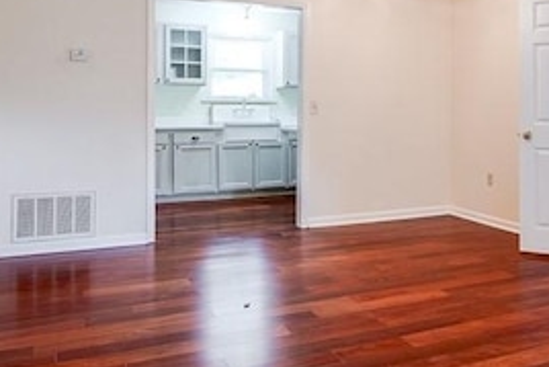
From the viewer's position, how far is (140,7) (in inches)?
178

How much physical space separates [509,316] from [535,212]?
158 cm

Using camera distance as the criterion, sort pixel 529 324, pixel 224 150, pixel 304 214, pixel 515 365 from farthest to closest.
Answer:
1. pixel 224 150
2. pixel 304 214
3. pixel 529 324
4. pixel 515 365

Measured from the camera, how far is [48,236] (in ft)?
15.0

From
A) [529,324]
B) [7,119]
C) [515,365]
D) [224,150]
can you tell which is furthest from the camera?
[224,150]

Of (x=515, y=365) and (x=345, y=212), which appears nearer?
(x=515, y=365)

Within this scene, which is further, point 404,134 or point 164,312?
point 404,134

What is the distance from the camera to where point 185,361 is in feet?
8.50

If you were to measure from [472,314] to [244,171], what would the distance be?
424 centimetres

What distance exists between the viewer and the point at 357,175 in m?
5.35

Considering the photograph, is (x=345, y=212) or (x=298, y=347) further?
(x=345, y=212)

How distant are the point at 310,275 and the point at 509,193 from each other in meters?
2.30

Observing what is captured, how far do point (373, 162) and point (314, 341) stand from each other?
2936 millimetres

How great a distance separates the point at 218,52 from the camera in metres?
7.38

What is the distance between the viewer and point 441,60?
217 inches

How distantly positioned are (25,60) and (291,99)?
12.9 feet

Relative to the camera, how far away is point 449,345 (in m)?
2.63

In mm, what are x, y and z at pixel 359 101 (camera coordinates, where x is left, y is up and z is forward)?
(-843, 807, 5262)

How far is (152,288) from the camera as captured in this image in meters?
3.62

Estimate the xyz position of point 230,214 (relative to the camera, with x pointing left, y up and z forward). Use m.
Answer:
(0.41, -0.28, 5.89)

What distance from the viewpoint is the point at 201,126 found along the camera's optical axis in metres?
6.66

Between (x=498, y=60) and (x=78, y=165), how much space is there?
3.76 metres

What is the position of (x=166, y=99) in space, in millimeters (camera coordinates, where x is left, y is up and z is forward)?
(1323, 1106, 7215)
